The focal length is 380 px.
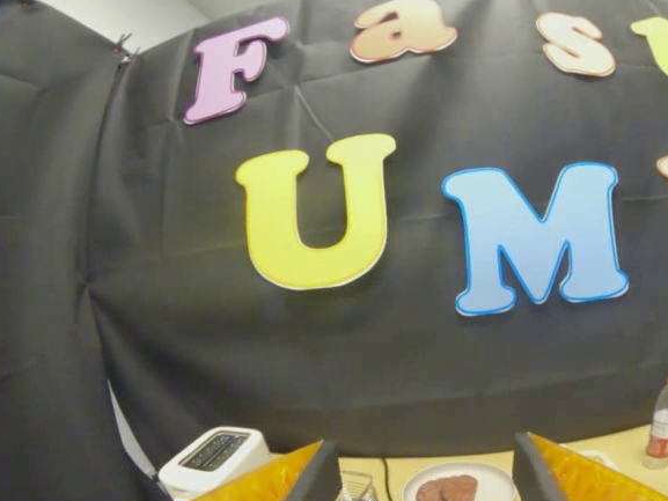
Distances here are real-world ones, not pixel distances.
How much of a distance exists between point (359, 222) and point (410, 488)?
62.1 centimetres

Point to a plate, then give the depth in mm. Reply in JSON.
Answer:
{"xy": [459, 494], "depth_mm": 505}

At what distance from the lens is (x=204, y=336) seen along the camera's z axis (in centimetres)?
83.7

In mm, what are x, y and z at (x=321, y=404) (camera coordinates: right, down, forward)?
(-42, 385, 762)

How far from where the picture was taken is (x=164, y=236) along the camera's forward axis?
885mm

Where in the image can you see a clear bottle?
(665, 421)

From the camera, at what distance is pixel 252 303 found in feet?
2.651

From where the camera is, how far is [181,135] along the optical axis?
36.09 inches

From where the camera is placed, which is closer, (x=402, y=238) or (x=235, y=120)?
(x=402, y=238)

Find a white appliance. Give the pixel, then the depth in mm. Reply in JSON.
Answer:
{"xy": [213, 459], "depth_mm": 533}

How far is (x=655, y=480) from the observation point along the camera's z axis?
34.5cm

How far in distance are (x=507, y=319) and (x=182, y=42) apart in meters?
1.320

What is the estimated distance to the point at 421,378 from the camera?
2.313 ft

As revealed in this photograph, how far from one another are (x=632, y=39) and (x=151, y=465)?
6.617 feet

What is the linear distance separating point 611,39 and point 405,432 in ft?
4.118

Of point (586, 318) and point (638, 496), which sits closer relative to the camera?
point (638, 496)

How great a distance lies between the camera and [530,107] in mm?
688

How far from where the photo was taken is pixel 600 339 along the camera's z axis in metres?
0.600

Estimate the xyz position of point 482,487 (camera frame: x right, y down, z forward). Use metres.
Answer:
(0.255, 0.514, 0.524)

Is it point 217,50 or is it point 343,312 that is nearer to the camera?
point 343,312
